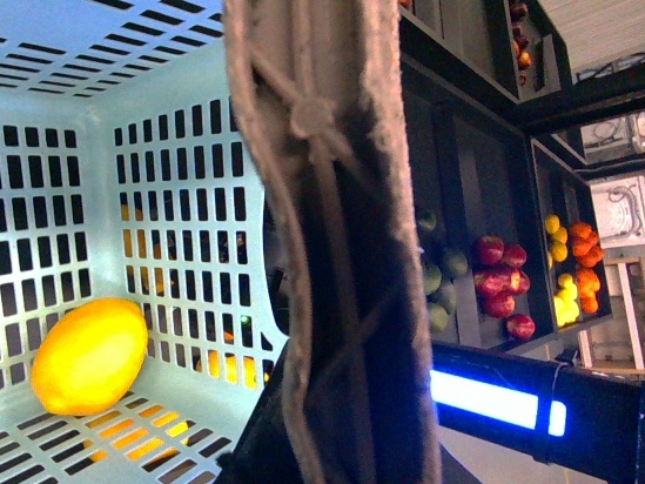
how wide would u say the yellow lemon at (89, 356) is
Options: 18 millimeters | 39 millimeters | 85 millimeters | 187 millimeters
85 millimeters
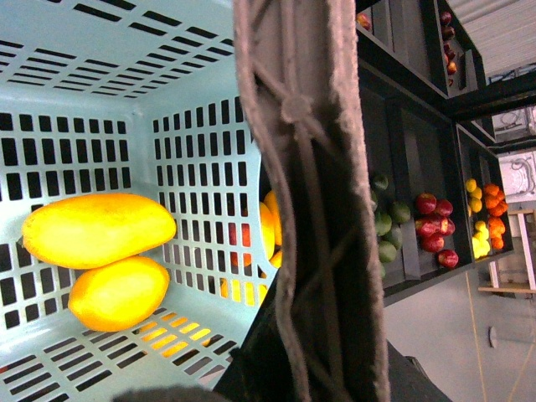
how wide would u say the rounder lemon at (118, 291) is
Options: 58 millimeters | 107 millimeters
58 millimeters
